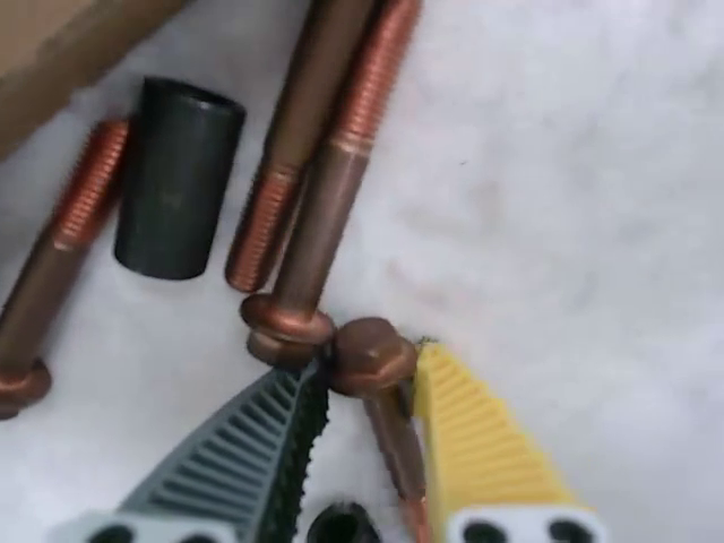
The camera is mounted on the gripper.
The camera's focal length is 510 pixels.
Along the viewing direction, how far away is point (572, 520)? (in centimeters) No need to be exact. It's 7 cm away.
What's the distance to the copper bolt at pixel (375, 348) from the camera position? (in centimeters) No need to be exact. I'd estimate 12 cm.
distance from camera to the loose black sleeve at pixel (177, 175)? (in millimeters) Roughly 99 mm from the viewpoint.
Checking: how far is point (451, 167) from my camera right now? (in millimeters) It's roughly 113 mm from the lens.
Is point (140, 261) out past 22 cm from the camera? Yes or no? no
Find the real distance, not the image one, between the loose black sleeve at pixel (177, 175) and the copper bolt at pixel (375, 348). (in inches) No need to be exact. Close to 2 in.
